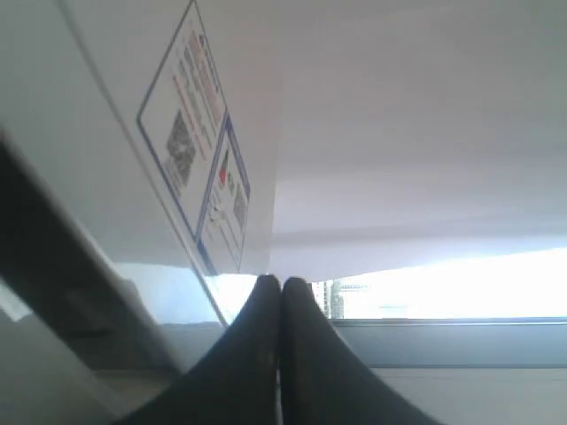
Between pixel (165, 395) and pixel (256, 328), what's the distance? [cm] Digits only. -> 2.7
How far into the scene is pixel (360, 371), counting from the camera? [cm] Digits only. -> 7.5
What is the depth value of pixel (256, 328)? [cm] Digits only. -> 8.7
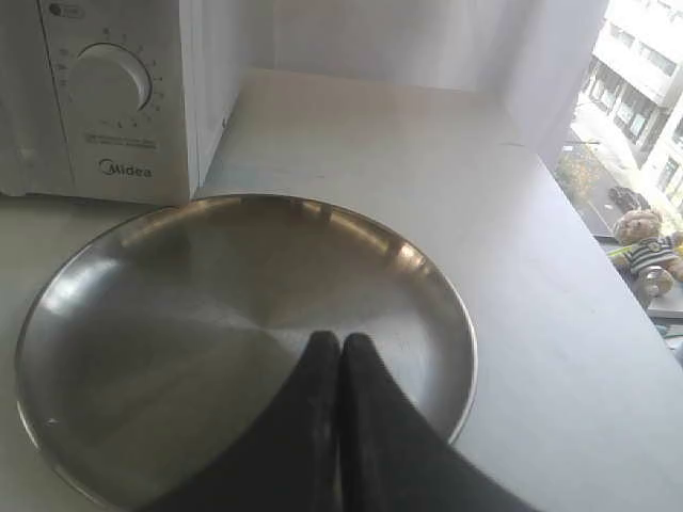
Between pixel (310, 326) and pixel (531, 175), what's the distance? [cm] Digits only. -> 29.9
How far into the scene is pixel (334, 64), counting from the camera? [cm] Digits only. -> 74.0
What is the depth value of pixel (236, 384)? [cm] Digits only. -> 27.7
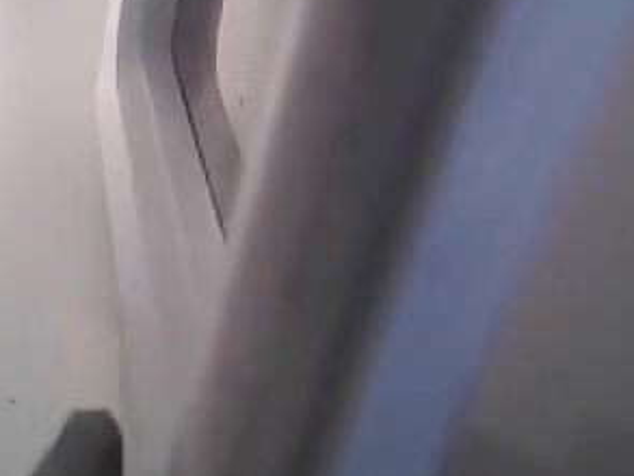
Between pixel (83, 18) and pixel (16, 444), what's the distance? [cm] Digits only. -> 27.9
How far into the scene is pixel (74, 117), counting from the camera? [cm] Digits only. -> 42.0
What is the depth value of pixel (61, 278)? [cm] Digits only. -> 33.6
